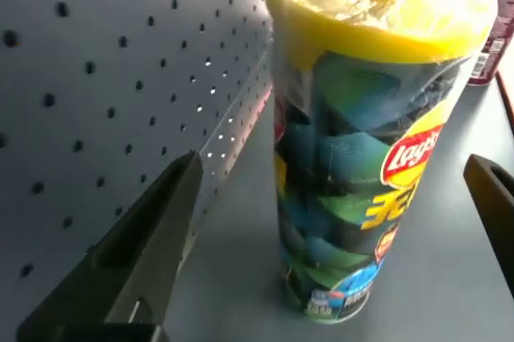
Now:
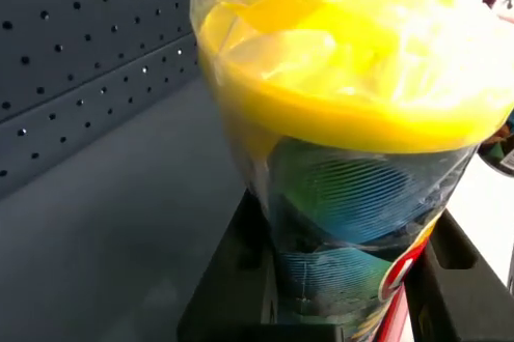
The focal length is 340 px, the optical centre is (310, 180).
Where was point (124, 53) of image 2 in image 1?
[203, 134]
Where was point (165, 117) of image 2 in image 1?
[251, 186]
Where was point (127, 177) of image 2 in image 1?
[257, 272]
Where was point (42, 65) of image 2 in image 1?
[149, 184]
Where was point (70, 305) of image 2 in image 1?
out of view
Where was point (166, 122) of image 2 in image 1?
[255, 192]
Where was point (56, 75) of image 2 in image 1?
hidden
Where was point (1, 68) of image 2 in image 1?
[121, 206]
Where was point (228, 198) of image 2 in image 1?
hidden
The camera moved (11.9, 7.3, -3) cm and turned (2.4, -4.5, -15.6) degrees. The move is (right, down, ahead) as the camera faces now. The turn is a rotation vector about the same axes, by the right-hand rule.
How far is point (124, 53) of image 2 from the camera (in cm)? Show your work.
Same point in image 1: (203, 134)
Lens distortion: small
Corrected for the turn = (203, 134) rotated by (-2.4, 4.5, 15.6) degrees = (246, 126)
Parallax in x = 246 - 124 = 122 px
Pixels from centre = 246 - 310 = -64 px
Depth = (focal length * move right - pixels from centre * move ahead) / parallax = (340 * 11.9 - (-64) * (-3)) / 122 = (4046 - 192) / 122 = 3854 / 122 = 31.6 cm
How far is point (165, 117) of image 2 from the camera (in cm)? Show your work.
Same point in image 1: (251, 186)
Lens distortion: small
Corrected for the turn = (251, 186) rotated by (-2.4, 4.5, 15.6) degrees = (276, 188)
Parallax in x = 276 - 165 = 111 px
Pixels from centre = 276 - 310 = -34 px
Depth = (focal length * move right - pixels from centre * move ahead) / parallax = (340 * 11.9 - (-34) * (-3)) / 111 = (4046 - 102) / 111 = 3944 / 111 = 35.5 cm
